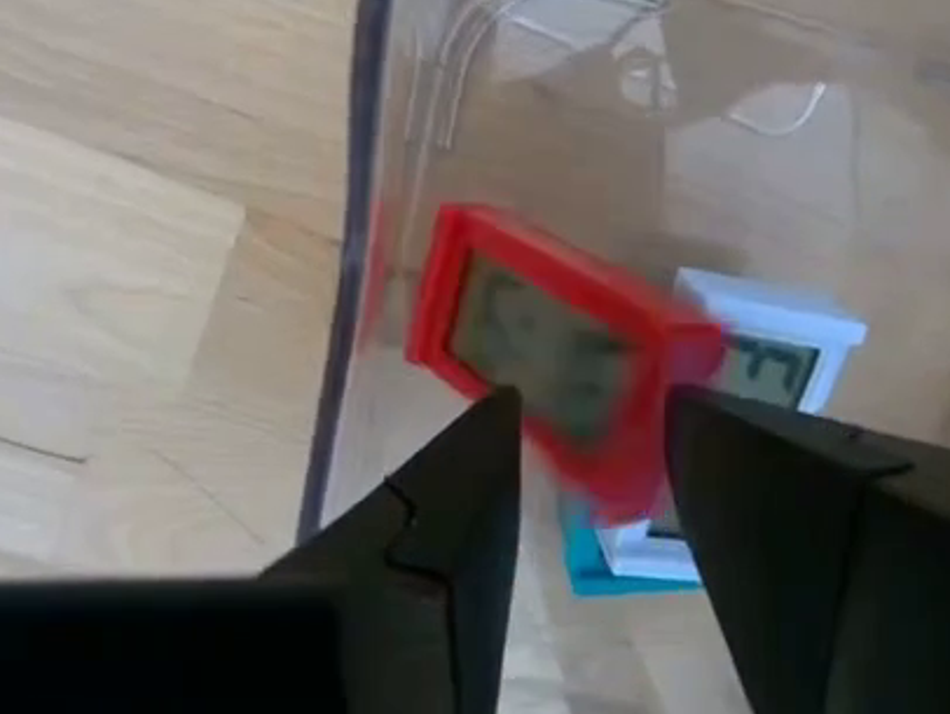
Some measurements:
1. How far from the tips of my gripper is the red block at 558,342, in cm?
Around 3.0 centimeters
